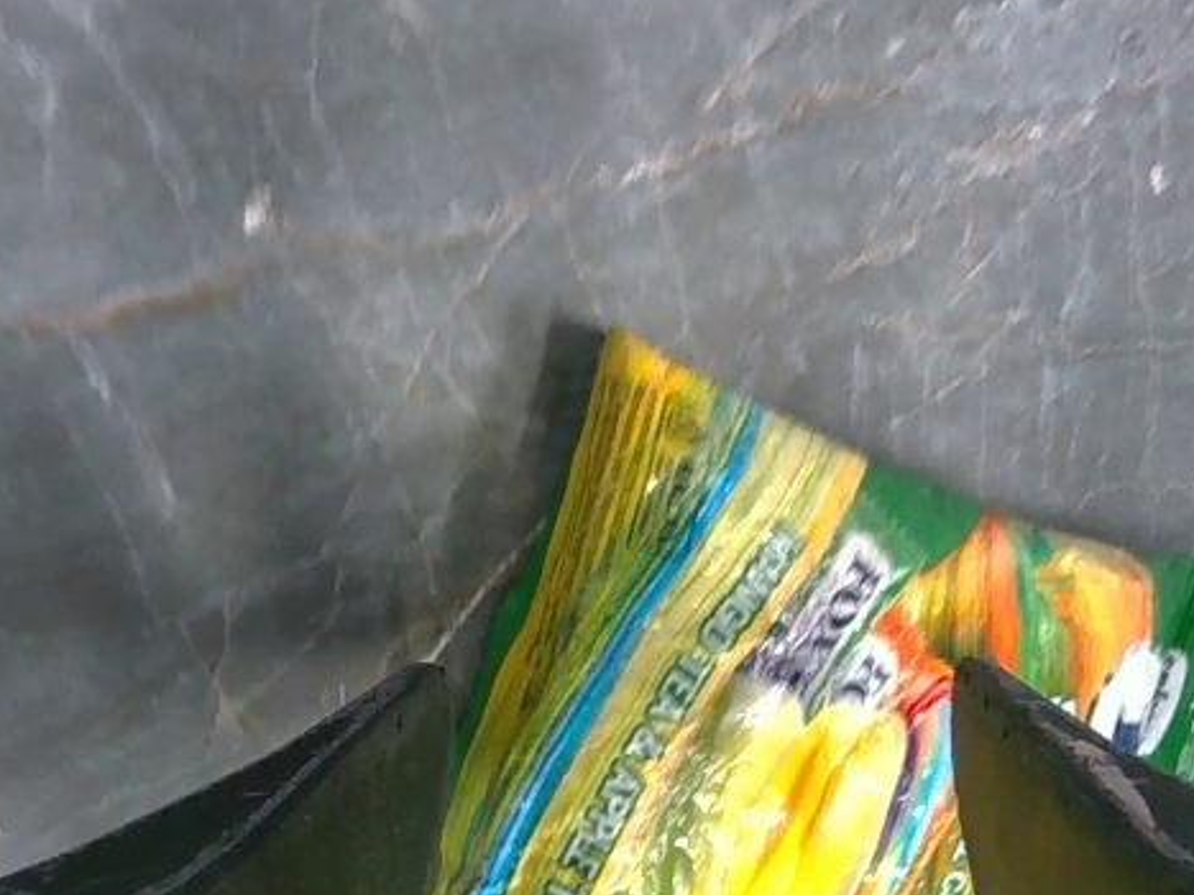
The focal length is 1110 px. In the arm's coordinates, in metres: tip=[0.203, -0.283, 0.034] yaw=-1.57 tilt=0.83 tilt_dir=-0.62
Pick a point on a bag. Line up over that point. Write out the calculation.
Bag: at (760, 783)
Spot straight below the gripper: (673, 678)
Offset right in the image ≈ 0.014 m
Offset up in the image ≈ -0.019 m
Image right, in the arm's axes = (cos(yaw), sin(yaw)) = (cos(-1.57), sin(-1.57)) = (0.001, -1.000)
Image up, in the arm's axes = (-sin(yaw), cos(yaw)) = (1.000, 0.001)
Move = offset right · image right + offset up · image up = 0.014 · (0.001, -1.000) + (-0.019) · (1.000, 0.001) = (-0.019, -0.014) m
Goal = tip + move = (0.203, -0.283) + (-0.019, -0.014) = (0.184, -0.297) m
Length of the move = √((-0.019)² + (-0.014)²) = 0.024 m
Lined up before the move (within 0.02 m)? 0.024 ≥ 0.02, so no
